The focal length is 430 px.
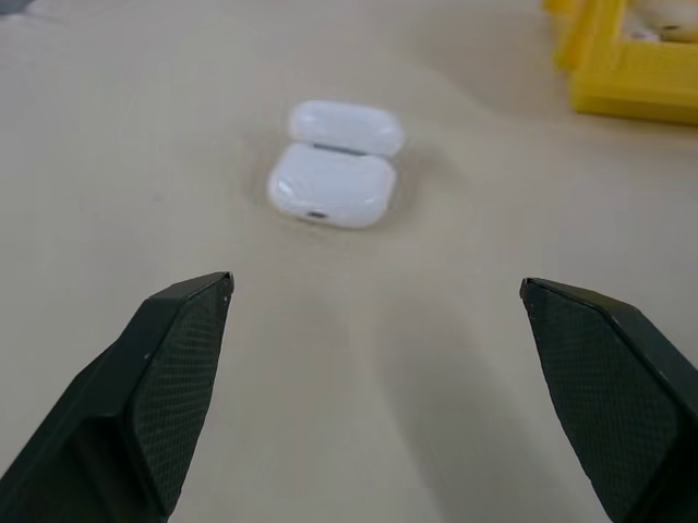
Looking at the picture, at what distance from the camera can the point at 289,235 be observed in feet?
0.588

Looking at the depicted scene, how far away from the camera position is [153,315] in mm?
72

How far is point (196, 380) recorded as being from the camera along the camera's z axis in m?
0.077

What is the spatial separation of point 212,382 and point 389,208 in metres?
0.122

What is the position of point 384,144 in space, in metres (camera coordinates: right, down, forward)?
(0.016, -0.054, 0.194)

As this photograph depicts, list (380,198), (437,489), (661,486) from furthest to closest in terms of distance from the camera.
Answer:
(380,198), (437,489), (661,486)

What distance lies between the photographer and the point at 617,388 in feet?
0.221

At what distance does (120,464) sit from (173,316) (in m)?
0.023

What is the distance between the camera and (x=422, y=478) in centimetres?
11.8

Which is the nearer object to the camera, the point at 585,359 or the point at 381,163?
the point at 585,359

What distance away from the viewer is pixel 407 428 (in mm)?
127

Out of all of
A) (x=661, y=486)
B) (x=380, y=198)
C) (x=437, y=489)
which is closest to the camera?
(x=661, y=486)

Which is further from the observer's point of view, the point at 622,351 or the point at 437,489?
the point at 437,489

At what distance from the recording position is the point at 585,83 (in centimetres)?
21.2

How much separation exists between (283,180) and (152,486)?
0.139 metres

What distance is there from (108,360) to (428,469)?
0.298 ft

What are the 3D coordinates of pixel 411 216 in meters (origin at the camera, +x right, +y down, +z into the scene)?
(0.027, -0.020, 0.184)

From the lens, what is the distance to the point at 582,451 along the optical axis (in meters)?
0.075

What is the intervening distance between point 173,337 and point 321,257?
0.105 metres

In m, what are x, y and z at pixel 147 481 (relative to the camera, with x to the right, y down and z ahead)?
(-0.029, 0.032, 0.062)

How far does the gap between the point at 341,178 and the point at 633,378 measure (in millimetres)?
138

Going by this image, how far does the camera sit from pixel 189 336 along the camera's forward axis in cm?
7.4

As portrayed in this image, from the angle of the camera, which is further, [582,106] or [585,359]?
[582,106]
